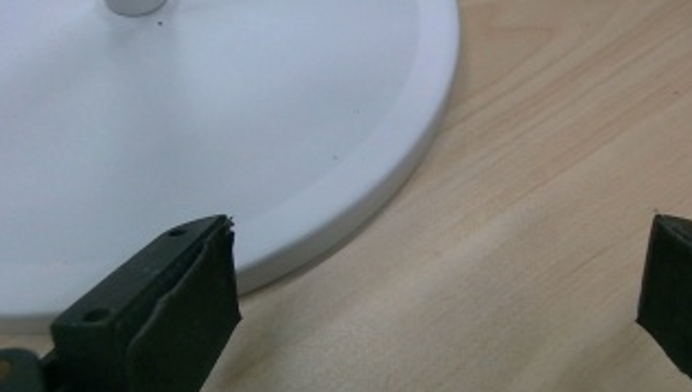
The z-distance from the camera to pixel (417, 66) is 148mm.
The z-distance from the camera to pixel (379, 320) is 118mm.
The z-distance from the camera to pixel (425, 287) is 123mm.
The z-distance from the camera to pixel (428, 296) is 121mm.
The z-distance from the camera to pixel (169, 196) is 126mm.
